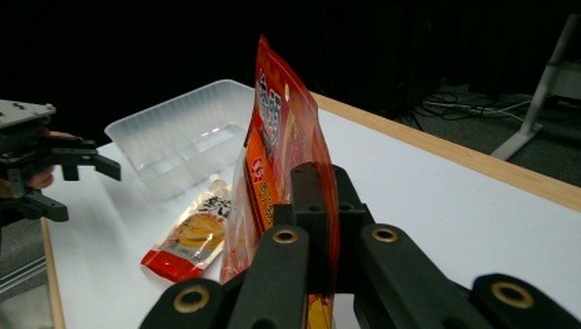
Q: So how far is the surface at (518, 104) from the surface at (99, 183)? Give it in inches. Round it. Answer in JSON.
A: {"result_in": 83}
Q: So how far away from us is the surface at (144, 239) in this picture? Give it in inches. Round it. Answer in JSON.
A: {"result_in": 16}
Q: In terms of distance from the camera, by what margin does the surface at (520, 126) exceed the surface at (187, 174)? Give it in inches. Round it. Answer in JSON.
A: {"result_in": 46}
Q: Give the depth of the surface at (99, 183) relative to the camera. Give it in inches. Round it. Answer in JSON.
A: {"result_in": 20}
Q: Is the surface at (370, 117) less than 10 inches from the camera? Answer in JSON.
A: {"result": false}
